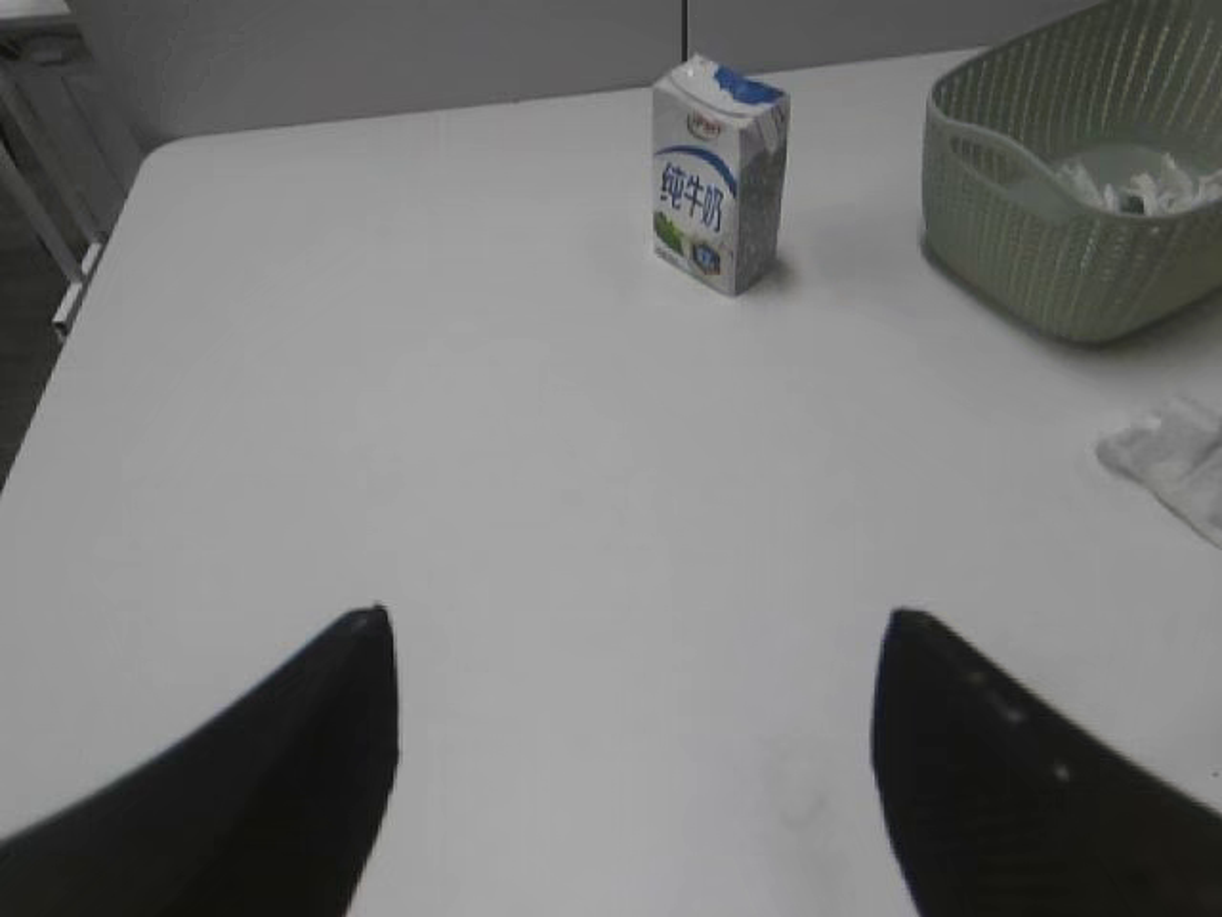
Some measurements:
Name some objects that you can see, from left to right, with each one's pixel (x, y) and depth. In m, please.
1. milk carton: [720, 134]; 0.450 m
2. green plastic basket: [1116, 77]; 0.558 m
3. white tissue: [1169, 191]; 0.545 m
4. white tissue: [1175, 451]; 0.394 m

